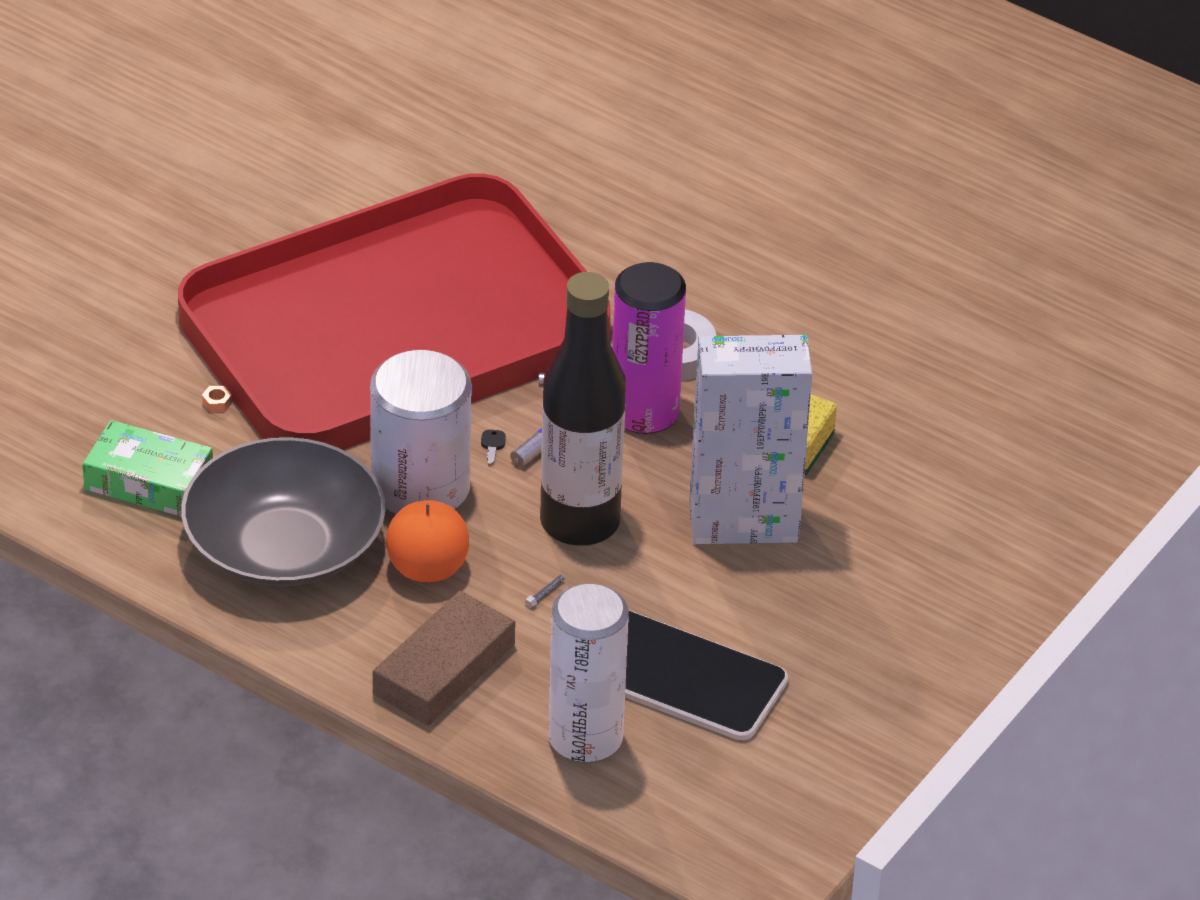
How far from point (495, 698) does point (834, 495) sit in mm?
330

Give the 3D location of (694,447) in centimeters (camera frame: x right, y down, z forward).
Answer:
(6.9, -0.2, 355.5)

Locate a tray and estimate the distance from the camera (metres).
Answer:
(381,303), 3.766 metres

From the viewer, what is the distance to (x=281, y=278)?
3784 millimetres

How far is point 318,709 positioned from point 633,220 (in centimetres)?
57.7

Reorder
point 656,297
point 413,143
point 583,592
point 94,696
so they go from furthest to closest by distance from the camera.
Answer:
point 94,696, point 413,143, point 656,297, point 583,592

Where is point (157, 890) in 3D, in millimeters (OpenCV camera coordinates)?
(-376, 375, 4126)

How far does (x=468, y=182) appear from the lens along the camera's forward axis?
3.846m

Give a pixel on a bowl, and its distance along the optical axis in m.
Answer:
(283, 511), 3.596 m

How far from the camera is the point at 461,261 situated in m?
3.804

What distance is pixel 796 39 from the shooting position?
13.188ft

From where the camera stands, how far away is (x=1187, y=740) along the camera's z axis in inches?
143.77

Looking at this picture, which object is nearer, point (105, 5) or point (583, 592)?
point (583, 592)

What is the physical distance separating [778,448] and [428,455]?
257 millimetres

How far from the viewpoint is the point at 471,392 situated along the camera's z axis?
145.08 inches

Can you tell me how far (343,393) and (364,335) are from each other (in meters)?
0.067

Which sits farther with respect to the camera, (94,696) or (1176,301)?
(94,696)

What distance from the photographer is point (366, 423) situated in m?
3.646

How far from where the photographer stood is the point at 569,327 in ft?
11.360
